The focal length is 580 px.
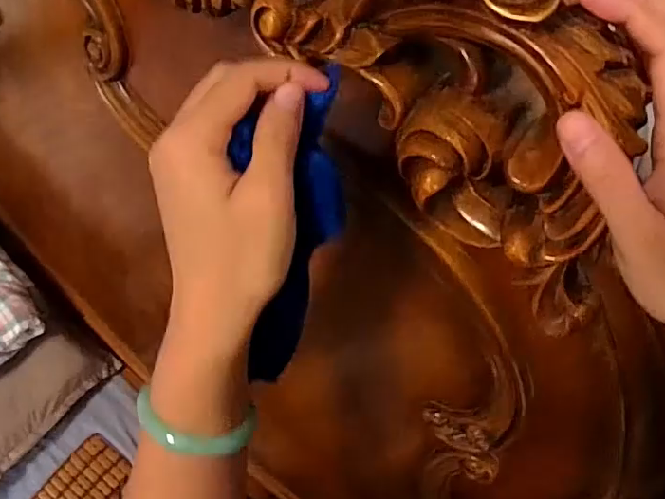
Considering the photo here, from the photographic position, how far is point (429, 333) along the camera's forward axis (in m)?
0.46

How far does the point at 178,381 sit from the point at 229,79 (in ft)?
0.47

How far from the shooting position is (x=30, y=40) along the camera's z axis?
0.60m

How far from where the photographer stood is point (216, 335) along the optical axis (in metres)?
0.26

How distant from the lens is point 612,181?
204mm

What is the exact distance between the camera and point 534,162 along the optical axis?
0.850 ft

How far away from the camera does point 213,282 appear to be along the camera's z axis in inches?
9.62

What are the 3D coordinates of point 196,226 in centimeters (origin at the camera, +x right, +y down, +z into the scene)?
(-5.8, -0.9, 24.2)

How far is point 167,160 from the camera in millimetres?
242

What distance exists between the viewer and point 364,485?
29.00 inches

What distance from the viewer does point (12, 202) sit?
0.99m

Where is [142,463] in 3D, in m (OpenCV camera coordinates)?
(-0.107, 0.123, 0.302)

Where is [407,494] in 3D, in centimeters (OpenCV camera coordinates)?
(9.1, 31.0, 68.2)
